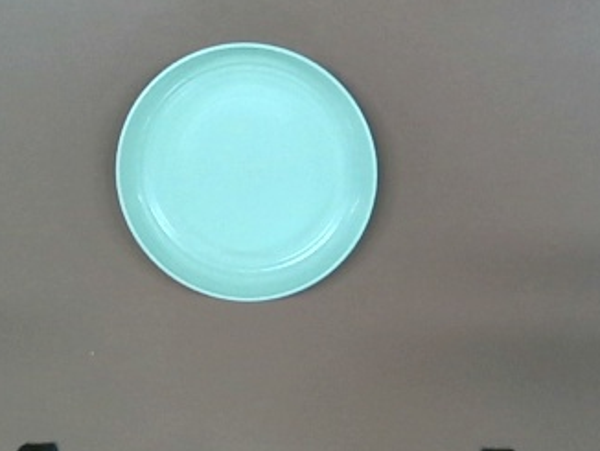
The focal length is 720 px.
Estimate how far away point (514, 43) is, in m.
0.55
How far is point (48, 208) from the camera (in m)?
0.57
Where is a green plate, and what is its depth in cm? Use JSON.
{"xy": [247, 172], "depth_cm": 56.2}
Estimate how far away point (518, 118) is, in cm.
56.4
